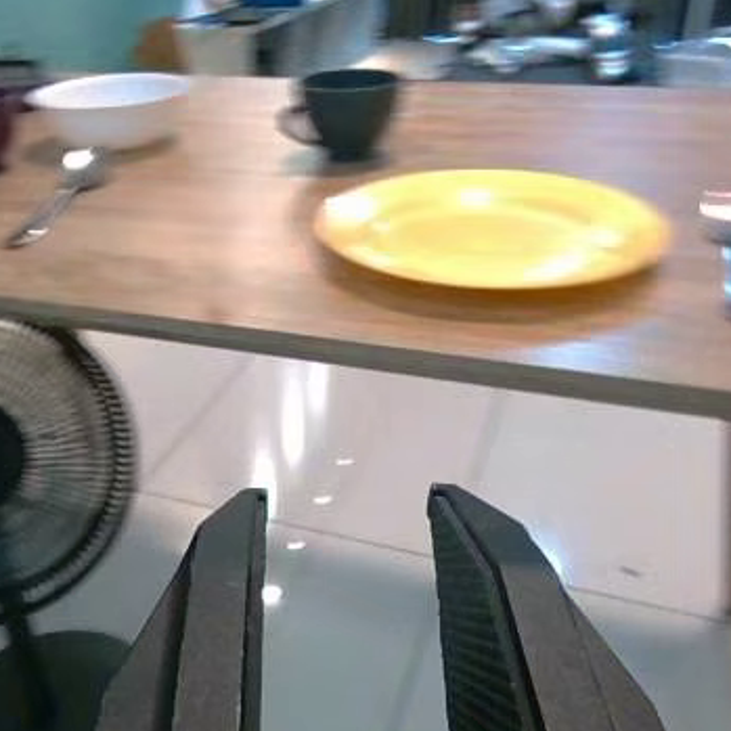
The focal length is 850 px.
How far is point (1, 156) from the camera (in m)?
0.75
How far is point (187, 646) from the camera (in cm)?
7.5
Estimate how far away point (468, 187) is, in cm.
59.7
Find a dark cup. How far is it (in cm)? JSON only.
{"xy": [346, 105], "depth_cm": 68.1}
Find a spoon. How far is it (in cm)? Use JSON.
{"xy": [80, 164], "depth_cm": 70.1}
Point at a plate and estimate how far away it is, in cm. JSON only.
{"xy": [449, 227], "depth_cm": 55.4}
